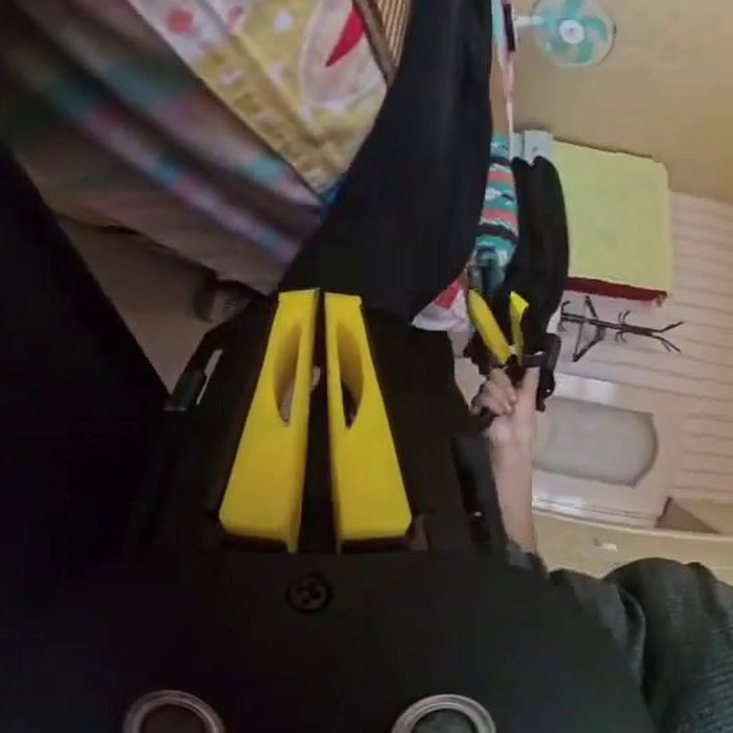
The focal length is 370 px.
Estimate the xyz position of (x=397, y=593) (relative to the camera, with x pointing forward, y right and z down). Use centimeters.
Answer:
(5.2, 0.5, 3.5)

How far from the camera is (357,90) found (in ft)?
0.621

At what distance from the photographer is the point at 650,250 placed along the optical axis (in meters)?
1.992

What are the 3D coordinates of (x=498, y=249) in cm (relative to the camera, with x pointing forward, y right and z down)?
(74.6, 28.7, -24.1)

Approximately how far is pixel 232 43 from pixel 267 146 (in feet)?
0.240

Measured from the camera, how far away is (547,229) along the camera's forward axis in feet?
2.476

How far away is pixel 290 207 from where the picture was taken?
254 millimetres

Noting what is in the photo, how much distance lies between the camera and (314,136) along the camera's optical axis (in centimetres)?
19.4

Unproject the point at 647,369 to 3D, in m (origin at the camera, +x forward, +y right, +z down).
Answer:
(2.277, 2.018, 0.102)

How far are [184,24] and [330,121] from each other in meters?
0.111

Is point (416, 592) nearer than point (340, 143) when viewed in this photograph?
Yes

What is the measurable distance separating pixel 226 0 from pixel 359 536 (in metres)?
0.188

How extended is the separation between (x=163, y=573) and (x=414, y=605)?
0.039 metres

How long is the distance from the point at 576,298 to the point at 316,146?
8.703ft

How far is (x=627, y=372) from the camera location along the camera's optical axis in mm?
2337

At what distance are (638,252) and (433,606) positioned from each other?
9.065 feet

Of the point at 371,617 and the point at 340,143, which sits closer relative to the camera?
the point at 371,617

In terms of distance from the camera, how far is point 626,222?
2.029 m

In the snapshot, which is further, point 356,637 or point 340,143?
point 340,143

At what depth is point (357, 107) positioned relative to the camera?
19.9 cm

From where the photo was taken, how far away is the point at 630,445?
93.88 inches
